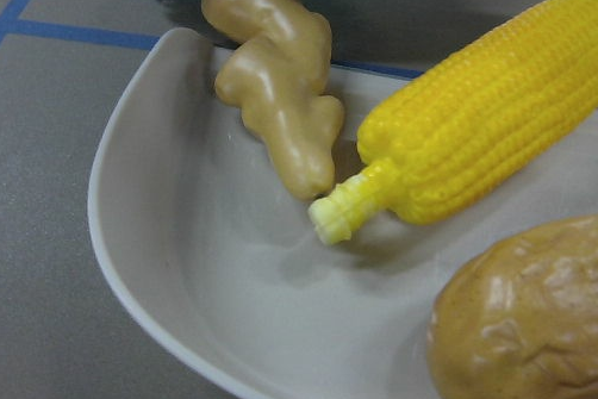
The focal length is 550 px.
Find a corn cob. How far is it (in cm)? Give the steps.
Position in the image: (462, 126)
Opposite edges: (471, 44), (542, 150)
Apparent span = sqrt((542 - 471)^2 + (150 - 44)^2) = 128 px
Actual span ≈ 4.9 cm
Depth = focal length * actual span / apparent span = 550 * 4.9 / 128 = 21.1 cm
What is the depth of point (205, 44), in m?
0.27
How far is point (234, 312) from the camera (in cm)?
20.5
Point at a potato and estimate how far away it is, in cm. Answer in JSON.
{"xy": [578, 316], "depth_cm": 15.0}
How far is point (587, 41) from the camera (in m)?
0.21
